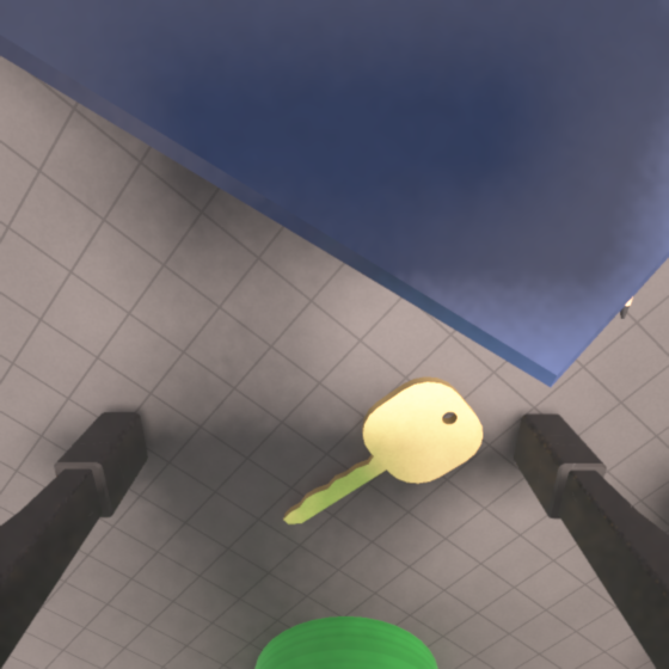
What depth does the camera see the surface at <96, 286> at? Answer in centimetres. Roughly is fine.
10 centimetres
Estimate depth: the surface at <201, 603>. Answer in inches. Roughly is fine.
6 inches
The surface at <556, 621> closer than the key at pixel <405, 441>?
no
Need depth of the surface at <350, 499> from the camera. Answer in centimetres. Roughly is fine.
12 centimetres
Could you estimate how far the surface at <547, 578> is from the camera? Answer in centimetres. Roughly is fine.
13 centimetres
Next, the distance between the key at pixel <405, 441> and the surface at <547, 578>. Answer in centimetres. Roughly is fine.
7 centimetres
